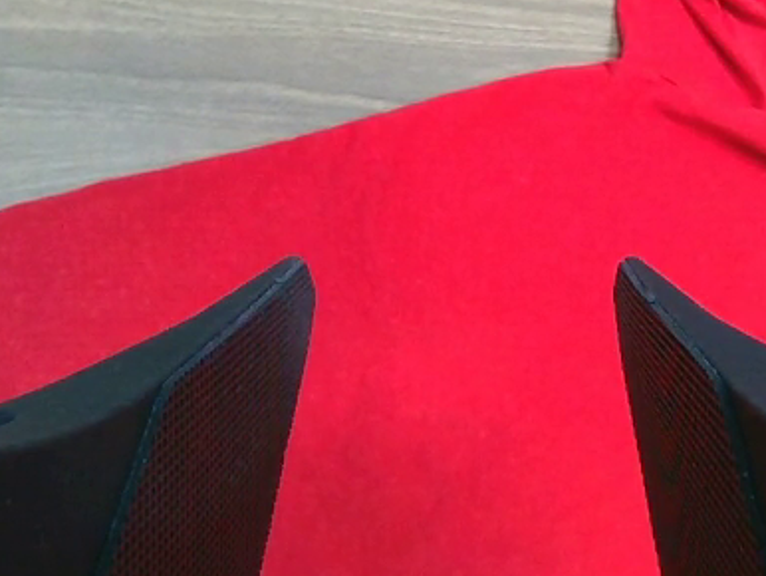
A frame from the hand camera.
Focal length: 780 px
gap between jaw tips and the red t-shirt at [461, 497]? 19.7 cm.
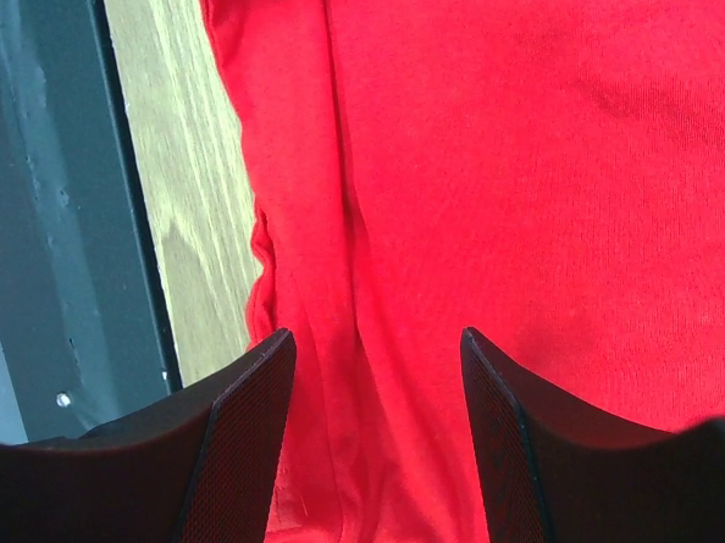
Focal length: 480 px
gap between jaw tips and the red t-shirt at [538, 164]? 9.0 cm.
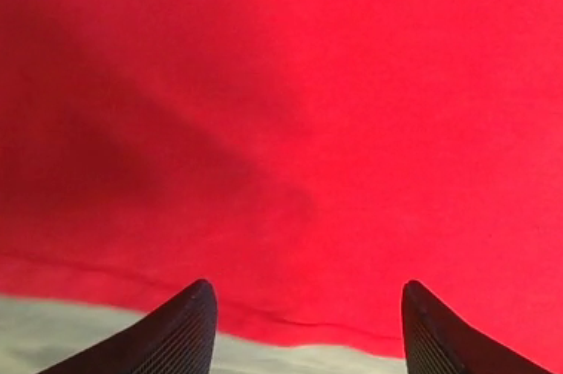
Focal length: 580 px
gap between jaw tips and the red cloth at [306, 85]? 6.1 cm.
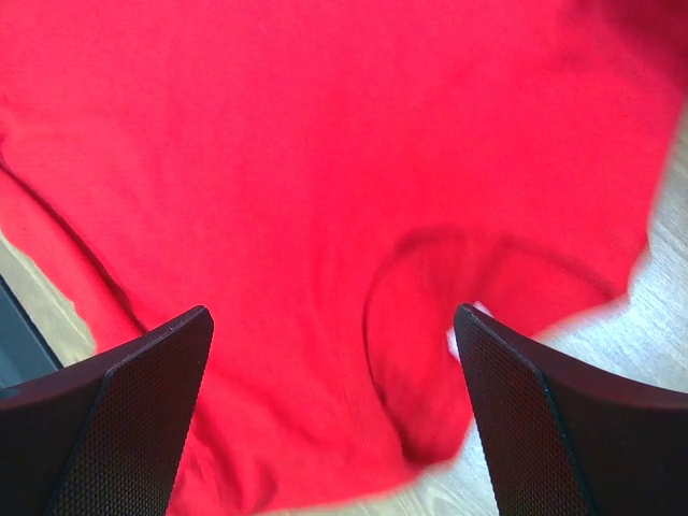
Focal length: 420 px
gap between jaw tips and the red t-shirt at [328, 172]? 13.6 cm.
